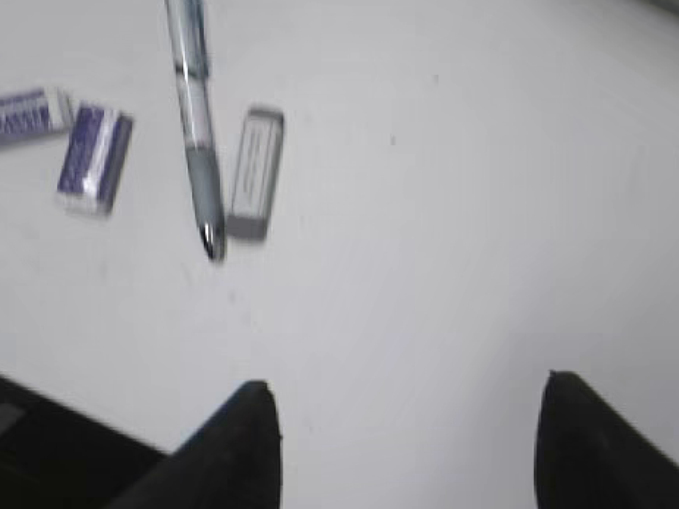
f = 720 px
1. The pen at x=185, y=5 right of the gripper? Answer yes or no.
No.
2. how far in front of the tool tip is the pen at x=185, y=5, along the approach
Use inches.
Approximately 9.7 in.
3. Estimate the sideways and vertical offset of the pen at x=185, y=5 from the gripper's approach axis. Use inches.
3.7 in to the left, 2.1 in up.
